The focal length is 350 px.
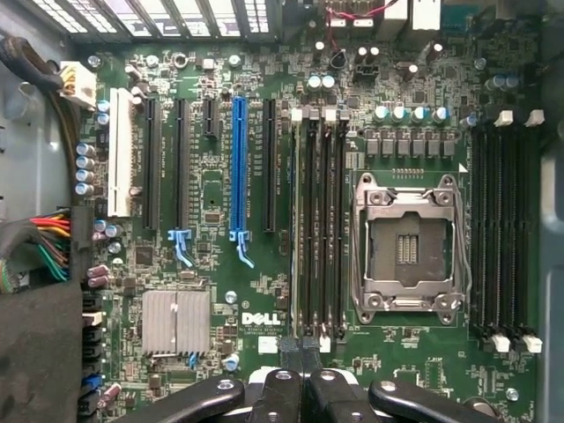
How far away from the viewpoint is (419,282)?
0.235m

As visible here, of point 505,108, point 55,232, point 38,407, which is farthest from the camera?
point 505,108

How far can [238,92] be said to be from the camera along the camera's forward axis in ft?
0.798

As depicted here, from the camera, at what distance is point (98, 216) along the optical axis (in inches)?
9.52

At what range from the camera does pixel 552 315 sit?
0.226 m

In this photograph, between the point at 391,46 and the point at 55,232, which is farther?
the point at 391,46

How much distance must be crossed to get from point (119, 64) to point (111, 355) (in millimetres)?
207

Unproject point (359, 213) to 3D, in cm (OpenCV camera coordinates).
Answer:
(5.3, -0.1, 23.8)

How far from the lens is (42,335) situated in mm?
185

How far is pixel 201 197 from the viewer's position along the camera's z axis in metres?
0.243

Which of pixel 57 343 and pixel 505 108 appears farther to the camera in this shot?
pixel 505 108

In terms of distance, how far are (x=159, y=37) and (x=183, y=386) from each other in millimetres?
244

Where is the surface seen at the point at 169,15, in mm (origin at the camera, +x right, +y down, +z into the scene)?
(-70, -125, 214)

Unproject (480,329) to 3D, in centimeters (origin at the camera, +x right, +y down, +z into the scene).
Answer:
(13.2, 7.5, 22.7)

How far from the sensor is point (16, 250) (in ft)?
0.607

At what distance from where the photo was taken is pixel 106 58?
0.804 feet

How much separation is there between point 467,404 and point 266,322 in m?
0.149

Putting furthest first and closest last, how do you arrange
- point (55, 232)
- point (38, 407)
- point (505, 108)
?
point (505, 108) > point (55, 232) > point (38, 407)

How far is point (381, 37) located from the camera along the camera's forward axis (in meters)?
0.235

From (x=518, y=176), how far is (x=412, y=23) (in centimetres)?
12.6

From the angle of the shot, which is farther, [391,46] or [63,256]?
[391,46]

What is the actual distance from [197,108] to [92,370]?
7.69 inches

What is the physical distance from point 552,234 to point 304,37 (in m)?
0.215
